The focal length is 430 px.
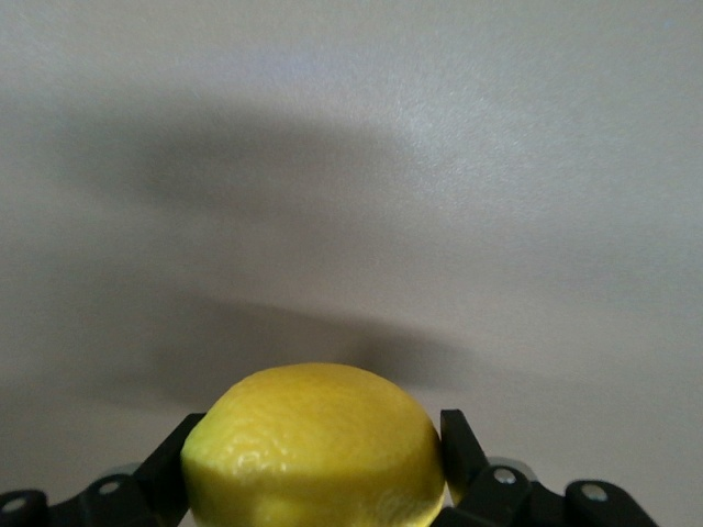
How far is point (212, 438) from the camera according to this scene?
12.0 cm

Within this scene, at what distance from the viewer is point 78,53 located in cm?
15.4

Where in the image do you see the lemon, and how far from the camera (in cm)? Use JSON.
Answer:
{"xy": [313, 467], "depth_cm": 11.1}

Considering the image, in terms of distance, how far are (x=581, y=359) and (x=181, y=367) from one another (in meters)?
0.180

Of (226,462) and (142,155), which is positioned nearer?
(226,462)

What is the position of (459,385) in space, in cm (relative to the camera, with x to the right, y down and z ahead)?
(4.8, 5.5, 19.4)

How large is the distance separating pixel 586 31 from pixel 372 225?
0.347ft

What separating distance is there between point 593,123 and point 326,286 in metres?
0.123

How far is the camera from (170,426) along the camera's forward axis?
0.647ft

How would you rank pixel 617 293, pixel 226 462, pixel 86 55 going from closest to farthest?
pixel 226 462 → pixel 86 55 → pixel 617 293

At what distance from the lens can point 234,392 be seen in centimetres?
13.1

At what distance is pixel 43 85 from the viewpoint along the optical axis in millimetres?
156

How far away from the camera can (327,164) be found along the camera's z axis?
0.166 metres

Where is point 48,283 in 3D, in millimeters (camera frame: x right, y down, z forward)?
(-129, 8, 177)

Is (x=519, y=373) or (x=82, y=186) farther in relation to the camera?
(x=519, y=373)

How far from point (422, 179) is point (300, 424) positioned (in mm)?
102

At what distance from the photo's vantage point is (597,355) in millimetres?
191

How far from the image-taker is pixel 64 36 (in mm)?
152
